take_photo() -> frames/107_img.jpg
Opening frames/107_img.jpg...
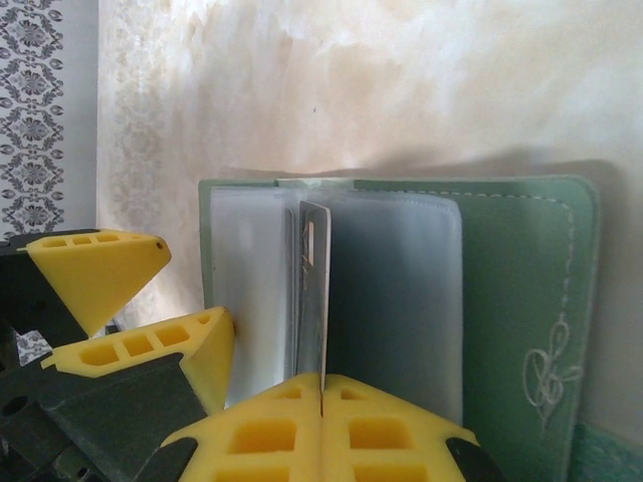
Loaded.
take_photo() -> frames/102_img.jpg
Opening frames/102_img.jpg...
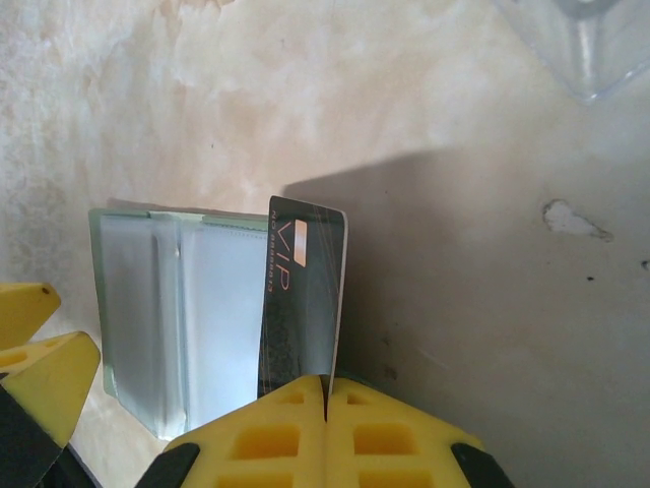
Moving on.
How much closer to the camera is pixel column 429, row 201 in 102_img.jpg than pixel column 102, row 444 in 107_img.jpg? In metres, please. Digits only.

0.022

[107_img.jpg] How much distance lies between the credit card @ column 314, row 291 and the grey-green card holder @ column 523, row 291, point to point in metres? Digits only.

0.050

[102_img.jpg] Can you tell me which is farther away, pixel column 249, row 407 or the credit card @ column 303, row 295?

credit card @ column 303, row 295

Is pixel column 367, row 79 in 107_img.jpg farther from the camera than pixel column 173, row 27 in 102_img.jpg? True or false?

false

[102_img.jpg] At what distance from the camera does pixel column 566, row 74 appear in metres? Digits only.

0.072

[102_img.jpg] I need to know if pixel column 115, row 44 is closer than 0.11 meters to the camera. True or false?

false

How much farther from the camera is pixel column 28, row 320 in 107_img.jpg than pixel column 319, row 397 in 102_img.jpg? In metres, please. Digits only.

0.109

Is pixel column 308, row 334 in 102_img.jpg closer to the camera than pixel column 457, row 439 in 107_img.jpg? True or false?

false

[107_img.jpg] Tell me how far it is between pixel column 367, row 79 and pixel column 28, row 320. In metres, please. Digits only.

0.193

